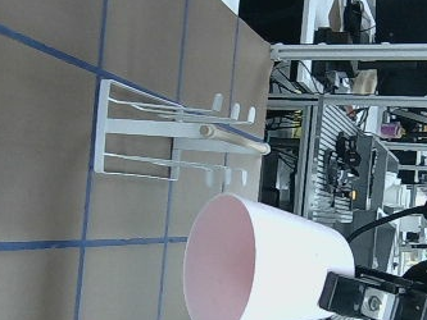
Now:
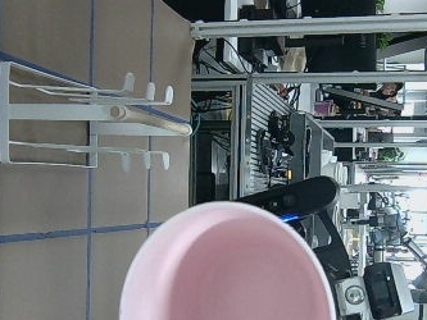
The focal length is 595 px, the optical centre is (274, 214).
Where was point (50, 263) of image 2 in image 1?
[129, 268]
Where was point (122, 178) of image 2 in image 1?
[198, 191]
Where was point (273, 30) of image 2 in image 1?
[349, 54]
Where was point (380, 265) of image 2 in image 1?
moved
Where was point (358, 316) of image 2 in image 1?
moved
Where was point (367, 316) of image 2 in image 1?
moved
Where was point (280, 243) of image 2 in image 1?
moved
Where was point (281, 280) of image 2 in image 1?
moved
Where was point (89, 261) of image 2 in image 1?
[163, 269]
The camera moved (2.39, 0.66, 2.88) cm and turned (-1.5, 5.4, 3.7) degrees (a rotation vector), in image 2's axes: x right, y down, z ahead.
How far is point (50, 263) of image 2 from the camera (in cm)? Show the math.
In image 1: (129, 268)
Lens distortion: small
With the camera's turn undone = (129, 268) rotated by (1.5, -5.4, -3.7) degrees = (72, 265)
Disparity in x = 72 - 50 = 22 px
Pixels from centre = 72 - 274 = -202 px
Depth = (focal length · move right - pixels from centre · move ahead) / disparity = (595 · 2.39 - (-202) · 2.88) / 22 = (1422.05 - (-581.76)) / 22 = 2003.81 / 22 = 91.1 cm
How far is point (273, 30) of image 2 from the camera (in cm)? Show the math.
In image 1: (349, 54)
Lens distortion: small
With the camera's turn undone = (349, 54) rotated by (1.5, -5.4, -3.7) degrees = (282, 36)
Disparity in x = 282 - 273 = 9 px, too small to triangulate
Depth ≈ 139.4 cm
